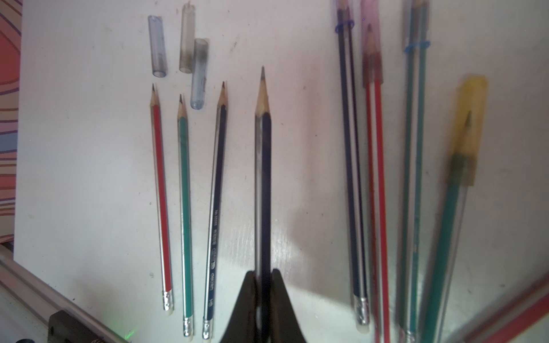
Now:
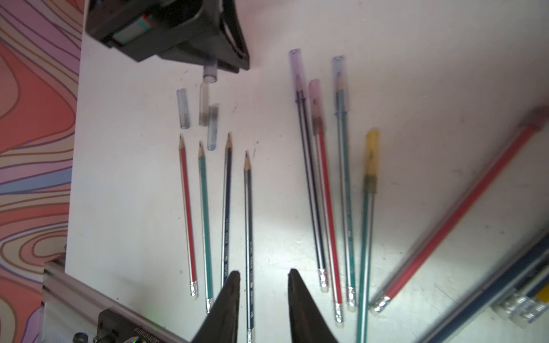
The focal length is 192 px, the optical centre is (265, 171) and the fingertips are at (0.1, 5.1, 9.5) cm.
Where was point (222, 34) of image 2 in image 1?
out of view
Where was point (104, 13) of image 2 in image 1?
out of view
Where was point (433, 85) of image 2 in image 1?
out of view
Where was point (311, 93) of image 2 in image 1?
[364, 13]
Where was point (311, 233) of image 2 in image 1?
[347, 241]
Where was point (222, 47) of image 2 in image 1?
out of view
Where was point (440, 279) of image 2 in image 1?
out of view
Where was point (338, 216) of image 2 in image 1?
[393, 219]
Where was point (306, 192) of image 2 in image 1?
[343, 177]
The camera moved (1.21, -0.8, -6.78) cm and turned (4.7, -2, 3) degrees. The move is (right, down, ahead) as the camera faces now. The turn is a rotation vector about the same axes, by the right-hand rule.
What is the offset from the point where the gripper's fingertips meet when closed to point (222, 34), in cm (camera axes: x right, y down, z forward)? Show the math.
Match in image 1: out of view, so can't triangulate
Depth ~ 12.0 cm
Right of the camera ~ -2.7 cm
Down from the camera ~ -8.0 cm
Offset = (right, down, depth) - fingertips = (-2.7, -8.0, 12.0) - (0.1, 5.1, 9.5) = (-2.8, -13.1, 2.5) cm
Is that point where the fingertips would close? no
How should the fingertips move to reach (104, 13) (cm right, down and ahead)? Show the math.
Match in image 1: out of view, so can't triangulate
Depth ~ 11.1 cm
Right of the camera ~ -9.3 cm
Down from the camera ~ -8.5 cm
Offset = (right, down, depth) - fingertips = (-9.3, -8.5, 11.1) - (0.1, 5.1, 9.5) = (-9.4, -13.6, 1.6) cm
Is that point where the fingertips would close? no
